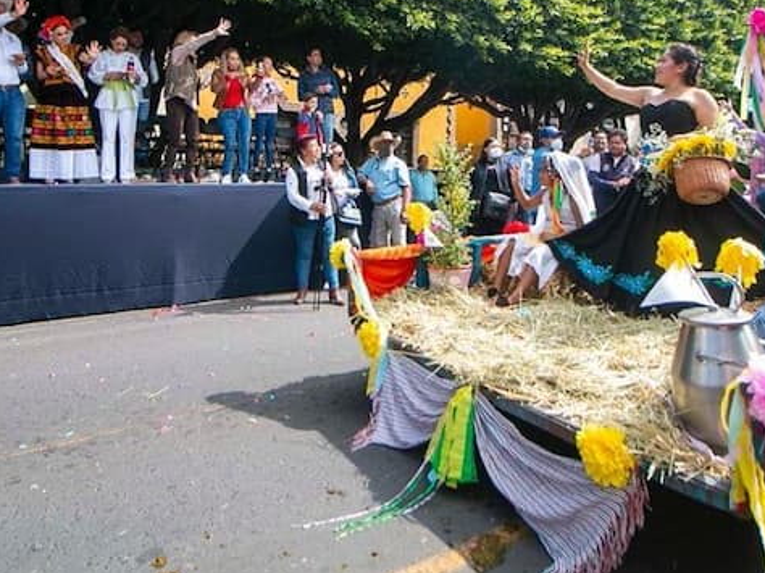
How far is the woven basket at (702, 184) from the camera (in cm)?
405.9
